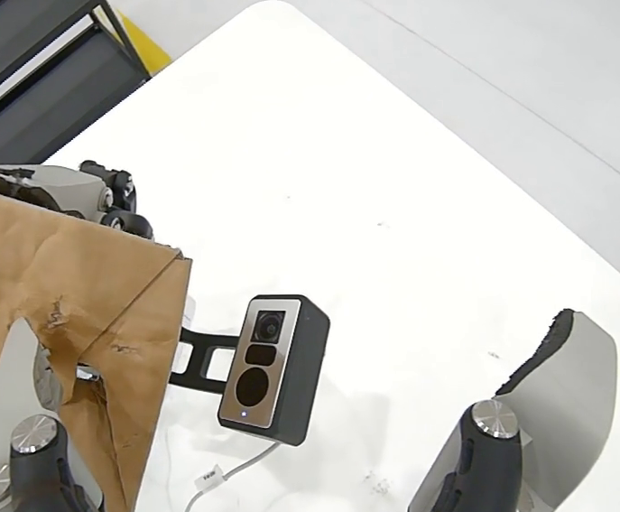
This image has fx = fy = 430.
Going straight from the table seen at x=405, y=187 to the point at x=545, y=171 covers 91 centimeters.
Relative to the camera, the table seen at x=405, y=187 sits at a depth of 50 centimeters.
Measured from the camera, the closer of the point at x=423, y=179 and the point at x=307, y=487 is the point at x=307, y=487.
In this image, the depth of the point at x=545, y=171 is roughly 123 centimeters.
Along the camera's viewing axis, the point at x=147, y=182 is 56 centimeters out.
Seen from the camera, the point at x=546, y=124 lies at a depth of 128 centimeters.
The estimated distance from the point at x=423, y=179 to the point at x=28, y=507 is 49 centimeters.
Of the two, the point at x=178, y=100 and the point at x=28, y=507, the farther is the point at x=178, y=100.
